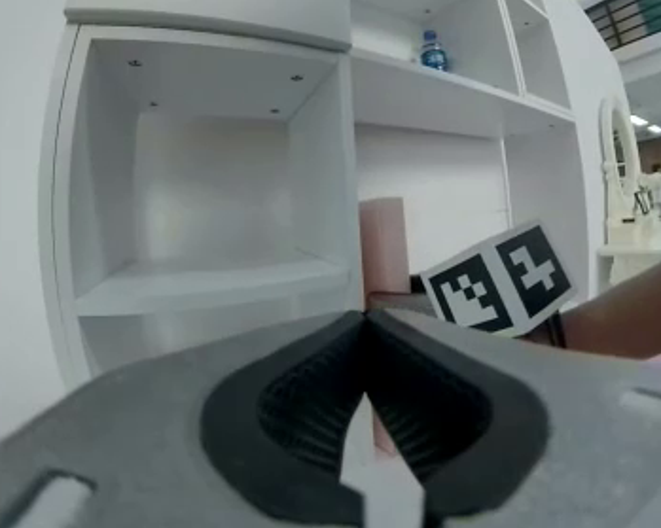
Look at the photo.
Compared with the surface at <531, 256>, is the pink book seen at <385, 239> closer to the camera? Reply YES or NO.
NO.
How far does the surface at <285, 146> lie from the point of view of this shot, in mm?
499 millimeters.
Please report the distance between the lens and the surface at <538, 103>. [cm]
43.5 centimeters.
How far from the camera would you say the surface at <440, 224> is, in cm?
70.5 centimeters.
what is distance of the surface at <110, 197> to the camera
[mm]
301 millimeters.
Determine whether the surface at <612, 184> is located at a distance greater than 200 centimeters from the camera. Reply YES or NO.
NO.
